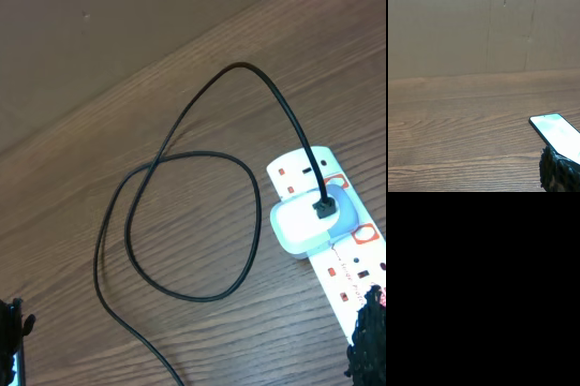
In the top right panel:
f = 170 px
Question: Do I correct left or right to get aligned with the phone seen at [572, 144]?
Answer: right

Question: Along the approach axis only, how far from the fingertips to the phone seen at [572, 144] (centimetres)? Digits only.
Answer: 17.3

